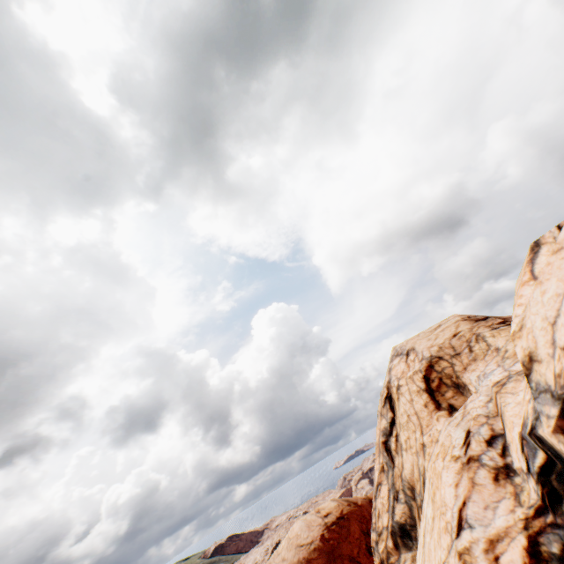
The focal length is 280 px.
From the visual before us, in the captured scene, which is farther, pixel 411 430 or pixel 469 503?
pixel 411 430

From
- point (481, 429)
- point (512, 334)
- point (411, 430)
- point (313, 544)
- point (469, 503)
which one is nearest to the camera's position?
point (512, 334)

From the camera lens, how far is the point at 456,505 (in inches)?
319

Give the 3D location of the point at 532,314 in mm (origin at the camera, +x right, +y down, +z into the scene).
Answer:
(5557, 713, 6250)

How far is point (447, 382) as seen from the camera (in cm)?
1262

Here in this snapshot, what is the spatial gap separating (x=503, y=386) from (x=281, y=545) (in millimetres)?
20290

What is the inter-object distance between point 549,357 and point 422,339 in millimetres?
9975

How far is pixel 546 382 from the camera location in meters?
6.00

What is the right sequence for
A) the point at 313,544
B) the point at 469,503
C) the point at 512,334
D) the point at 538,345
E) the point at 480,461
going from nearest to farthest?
the point at 538,345, the point at 512,334, the point at 469,503, the point at 480,461, the point at 313,544

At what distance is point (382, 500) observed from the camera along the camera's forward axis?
602 inches

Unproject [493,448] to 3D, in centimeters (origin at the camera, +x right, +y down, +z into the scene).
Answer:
(644, 507, 860)

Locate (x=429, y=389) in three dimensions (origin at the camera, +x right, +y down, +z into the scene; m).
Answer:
(6.86, 4.97, 13.10)

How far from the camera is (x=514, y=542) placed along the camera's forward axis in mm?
6422

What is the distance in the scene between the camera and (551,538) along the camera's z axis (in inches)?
236

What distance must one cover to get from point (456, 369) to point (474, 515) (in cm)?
604

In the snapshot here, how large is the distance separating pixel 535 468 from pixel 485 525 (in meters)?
1.98

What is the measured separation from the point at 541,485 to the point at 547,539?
1.03m

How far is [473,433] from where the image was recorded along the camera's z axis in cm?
931

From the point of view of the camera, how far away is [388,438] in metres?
15.7

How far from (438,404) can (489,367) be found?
3145 millimetres

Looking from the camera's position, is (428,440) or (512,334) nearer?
(512,334)

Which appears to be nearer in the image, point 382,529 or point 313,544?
point 382,529

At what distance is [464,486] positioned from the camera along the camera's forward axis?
8.27 meters
